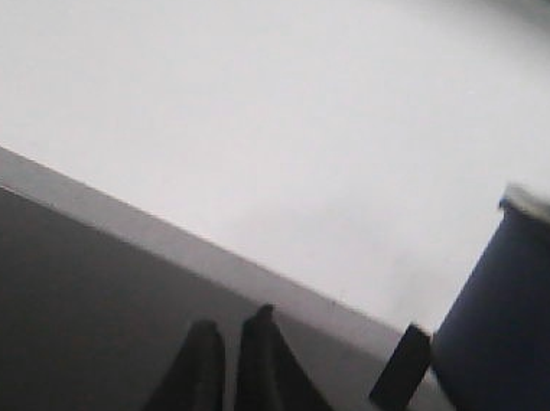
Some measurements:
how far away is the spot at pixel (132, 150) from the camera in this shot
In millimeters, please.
549
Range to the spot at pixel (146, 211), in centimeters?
56.2
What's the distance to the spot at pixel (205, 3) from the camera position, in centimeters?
52.1
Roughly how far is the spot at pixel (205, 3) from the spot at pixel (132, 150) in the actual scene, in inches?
5.0
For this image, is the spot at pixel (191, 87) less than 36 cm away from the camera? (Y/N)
N
